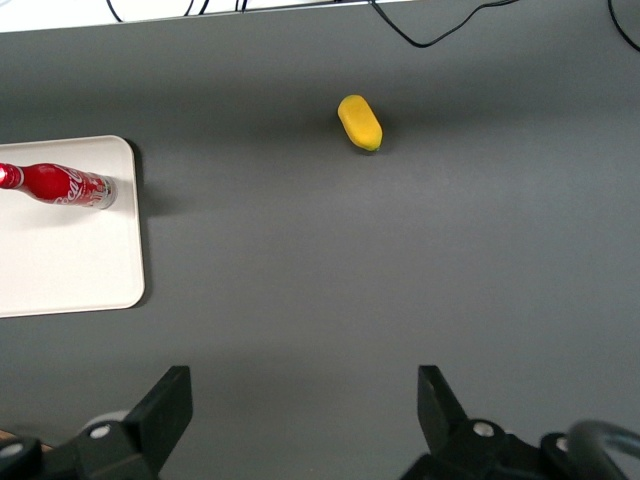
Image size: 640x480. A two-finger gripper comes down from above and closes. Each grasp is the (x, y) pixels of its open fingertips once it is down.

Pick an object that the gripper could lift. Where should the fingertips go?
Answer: [[349, 149], [370, 103]]

